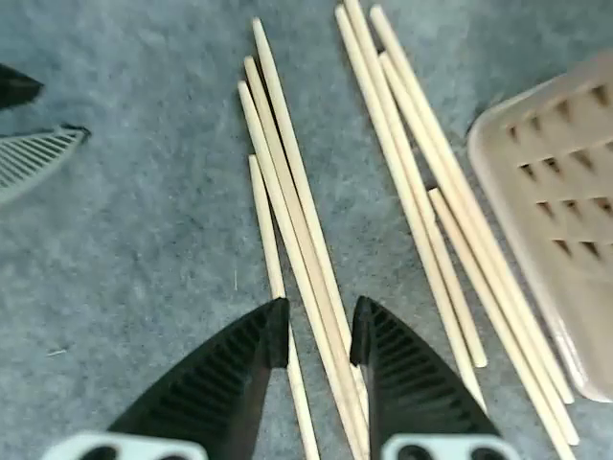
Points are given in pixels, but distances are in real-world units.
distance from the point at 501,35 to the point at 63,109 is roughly 19.1 centimeters
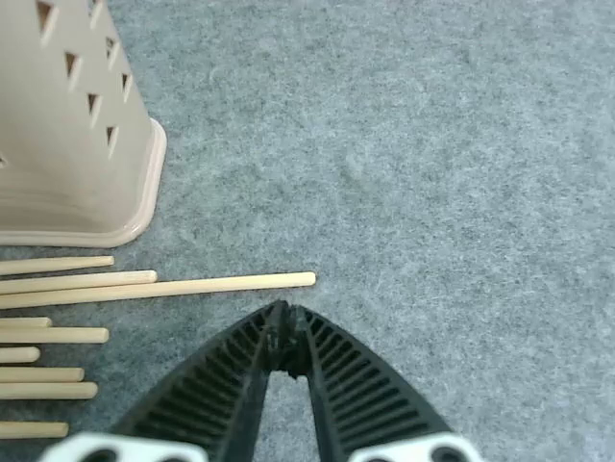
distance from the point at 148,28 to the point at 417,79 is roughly 15.8 centimeters
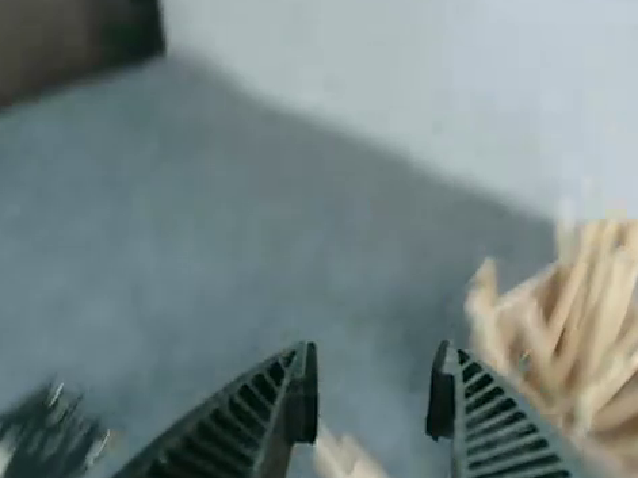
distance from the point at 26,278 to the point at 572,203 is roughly 42.3 centimeters
